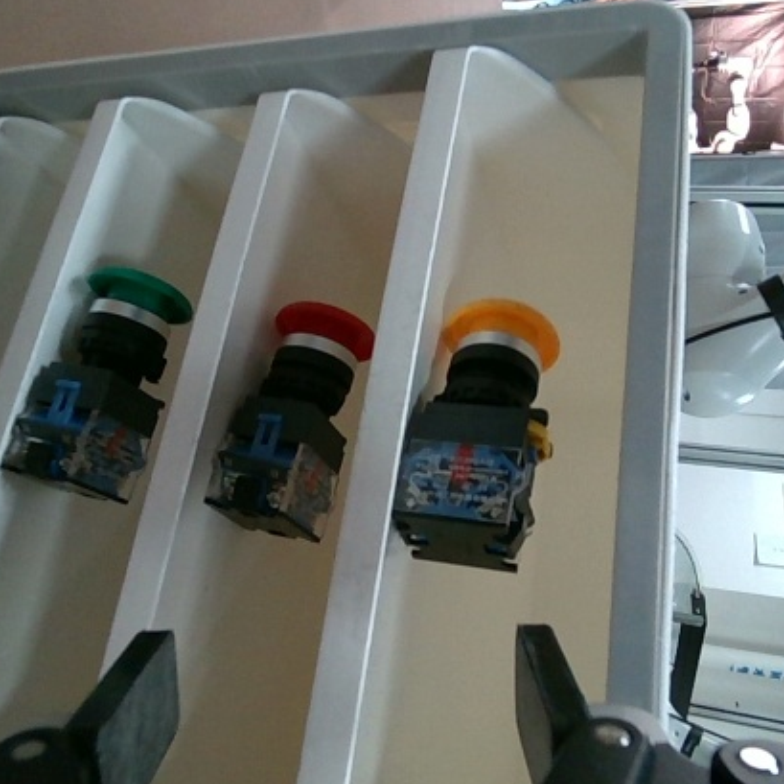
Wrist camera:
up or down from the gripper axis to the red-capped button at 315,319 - Up
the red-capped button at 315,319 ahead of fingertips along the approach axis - 10.0 centimetres
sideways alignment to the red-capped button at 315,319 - Left by 1.7 centimetres
